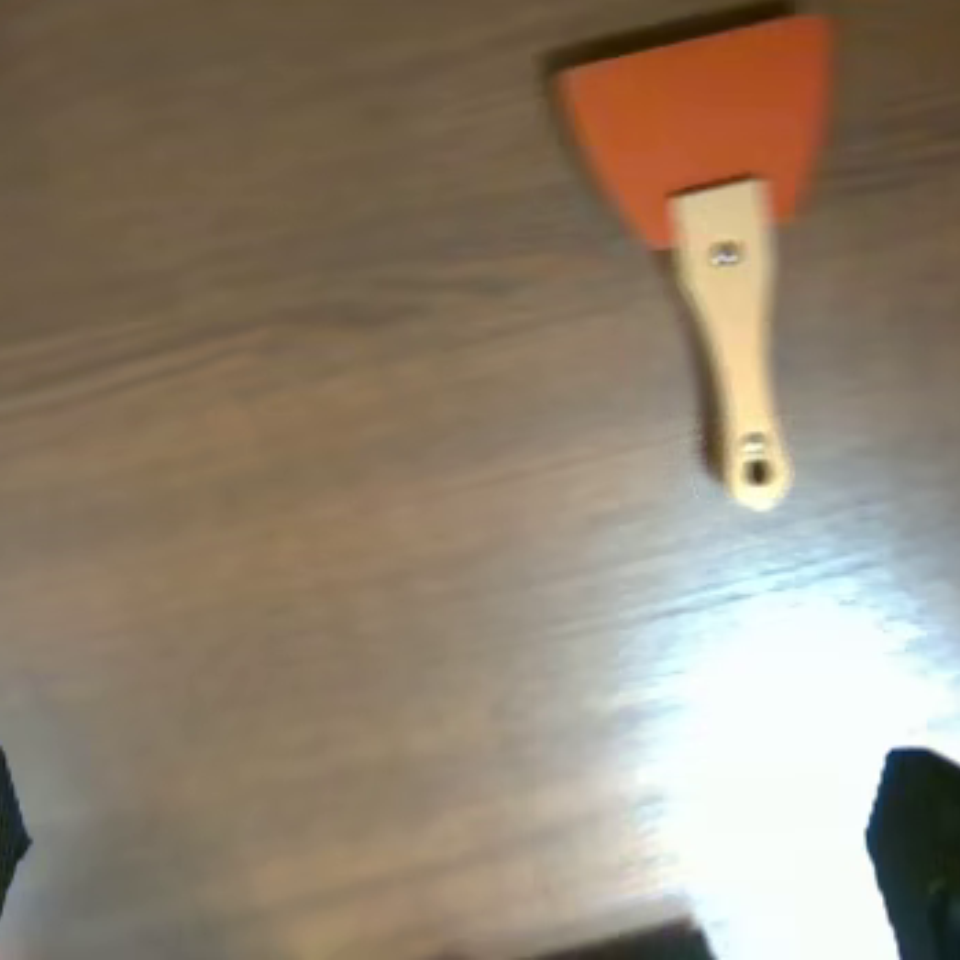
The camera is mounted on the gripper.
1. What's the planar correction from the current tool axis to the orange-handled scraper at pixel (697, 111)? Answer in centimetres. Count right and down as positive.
[9.5, -5.3]
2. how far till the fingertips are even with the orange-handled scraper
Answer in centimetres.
28.2
